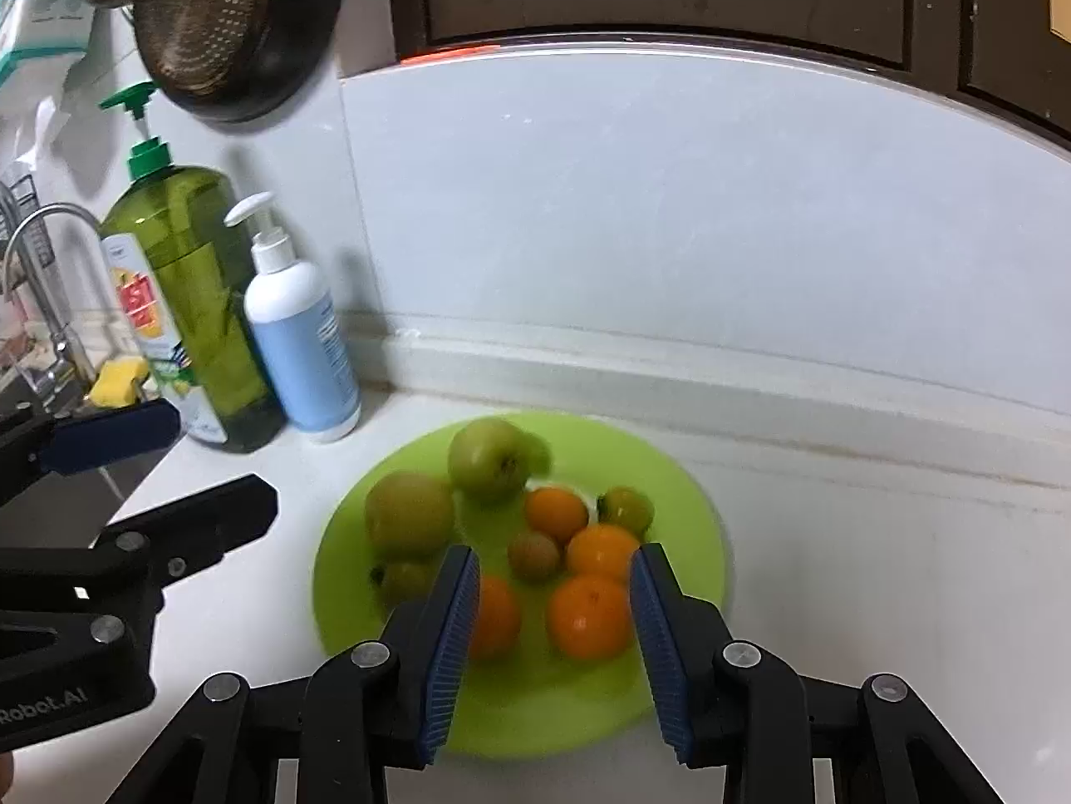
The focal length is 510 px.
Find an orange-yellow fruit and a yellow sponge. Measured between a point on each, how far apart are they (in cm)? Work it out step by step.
Orange-yellow fruit: pixel (553, 510), depth ≈ 26.9 cm
Yellow sponge: pixel (120, 378), depth ≈ 44.3 cm
Offset in the image plane ≈ 52.1 cm
Depth offset = 44.3 - 26.9 = 17.4 cm
Straight-line distance = √(offset in the image plane² + depth offset²) = √(52.1² + 17.4²) = 54.9 cm
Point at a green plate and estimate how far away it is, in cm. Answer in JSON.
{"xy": [535, 701], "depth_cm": 20.7}
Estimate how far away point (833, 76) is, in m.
0.197
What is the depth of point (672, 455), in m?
0.340
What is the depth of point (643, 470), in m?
0.306
